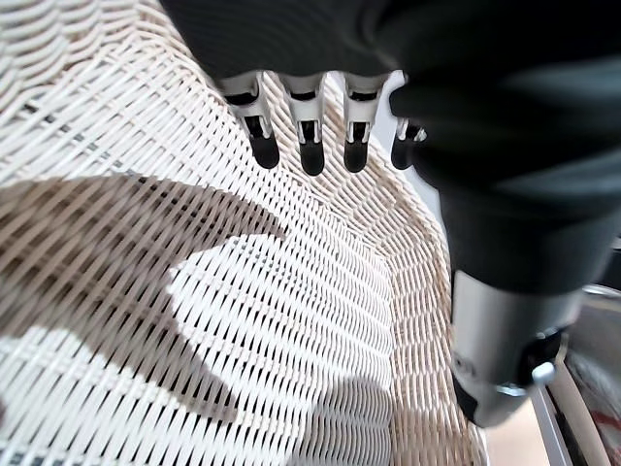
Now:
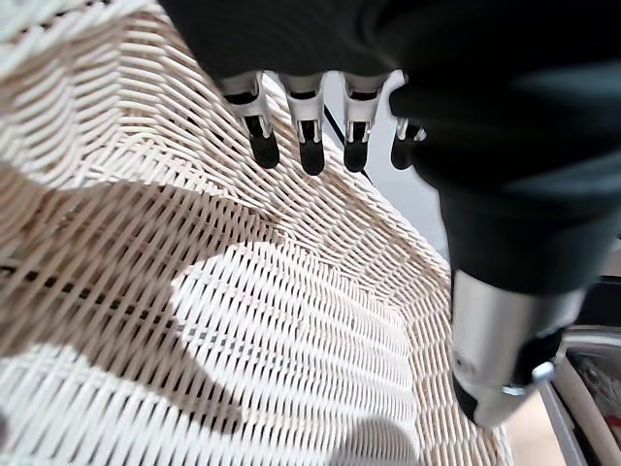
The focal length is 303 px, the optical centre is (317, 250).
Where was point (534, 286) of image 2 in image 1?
on the gripper
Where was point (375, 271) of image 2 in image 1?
[363, 215]
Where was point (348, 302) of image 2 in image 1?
[335, 238]
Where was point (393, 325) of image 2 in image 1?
[379, 273]
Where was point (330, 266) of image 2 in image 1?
[320, 203]
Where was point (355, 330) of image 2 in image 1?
[339, 263]
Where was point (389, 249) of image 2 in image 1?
[377, 192]
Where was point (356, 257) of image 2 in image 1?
[346, 198]
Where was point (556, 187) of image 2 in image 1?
on the gripper
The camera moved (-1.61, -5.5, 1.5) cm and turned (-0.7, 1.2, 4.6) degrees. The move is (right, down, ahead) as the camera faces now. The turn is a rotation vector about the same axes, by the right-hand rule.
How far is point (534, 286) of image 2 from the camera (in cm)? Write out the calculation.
Match in image 1: it moves with the camera, so can't triangulate
Depth ≈ 5.8 cm
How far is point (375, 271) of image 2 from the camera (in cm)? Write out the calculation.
Match in image 1: (363, 215)
Lens distortion: small
With the camera's turn undone = (363, 215) rotated by (0.7, -1.2, -4.6) degrees = (354, 208)
Disparity in y = 208 - 271 = -63 px
Pixels from centre = 208 - 250 = -42 px
Depth = (focal length · move down - pixels from centre · move ahead) / disparity = (303 · (-5.5) - (-42) · 1.5) / (-63) = (-1666.5 - (-63)) / (-63) = -1603.5 / (-63) = 25.5 cm
